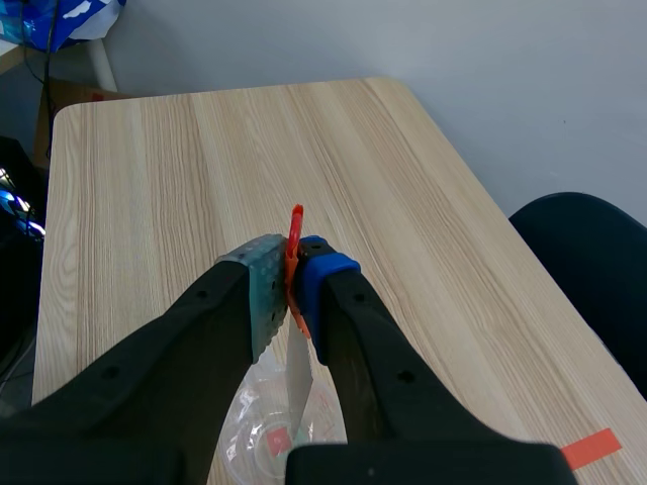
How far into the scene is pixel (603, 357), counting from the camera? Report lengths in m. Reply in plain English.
It's about 0.455 metres away.
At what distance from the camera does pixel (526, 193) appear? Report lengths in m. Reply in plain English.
Roughly 0.850 metres from the viewpoint.
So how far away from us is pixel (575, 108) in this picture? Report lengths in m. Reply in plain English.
I'd say 0.693 metres.
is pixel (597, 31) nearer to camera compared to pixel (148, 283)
No
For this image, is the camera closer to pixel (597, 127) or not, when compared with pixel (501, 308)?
No
